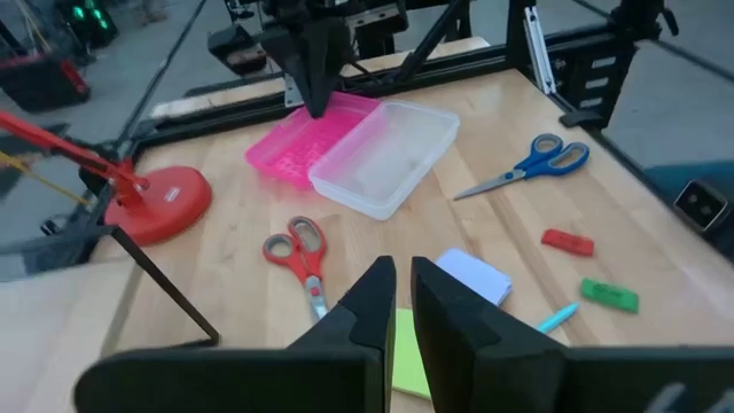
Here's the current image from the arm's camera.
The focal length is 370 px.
> Poking the red block seen at (577, 244) so it drifts toward the red scissors: left or right side, as the camera sees it?
right
> Where should a text box go to avoid covering the red block seen at (577, 244), right or left?
left
